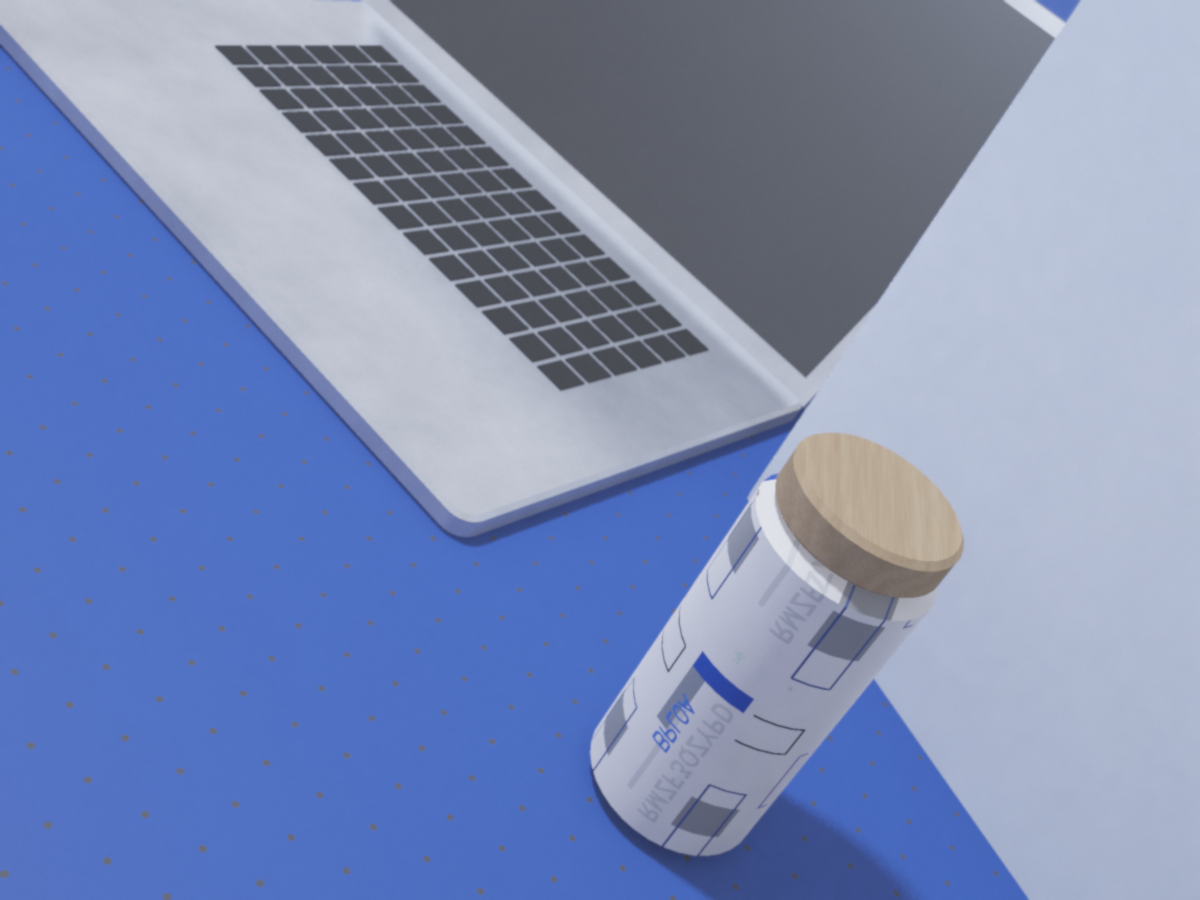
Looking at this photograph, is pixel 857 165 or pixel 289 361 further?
pixel 857 165

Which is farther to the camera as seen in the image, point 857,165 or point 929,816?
point 857,165

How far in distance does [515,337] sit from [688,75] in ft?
0.688

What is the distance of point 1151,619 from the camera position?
0.507 metres

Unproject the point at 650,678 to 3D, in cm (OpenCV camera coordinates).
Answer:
(1.6, 7.2, 46.9)

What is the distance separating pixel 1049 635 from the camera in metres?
0.539

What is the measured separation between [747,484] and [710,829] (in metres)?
0.227

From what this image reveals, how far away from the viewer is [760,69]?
2.520 feet

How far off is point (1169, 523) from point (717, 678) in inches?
6.77

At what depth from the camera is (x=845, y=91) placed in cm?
75.1

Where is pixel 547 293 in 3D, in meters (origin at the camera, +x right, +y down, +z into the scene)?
(-0.024, -0.073, 0.697)

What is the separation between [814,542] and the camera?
415 millimetres

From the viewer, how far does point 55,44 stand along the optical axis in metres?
0.673

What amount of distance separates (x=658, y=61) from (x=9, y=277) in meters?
0.368

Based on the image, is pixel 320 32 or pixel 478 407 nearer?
pixel 478 407

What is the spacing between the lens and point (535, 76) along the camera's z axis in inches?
31.89

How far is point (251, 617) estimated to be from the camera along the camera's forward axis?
0.484 metres
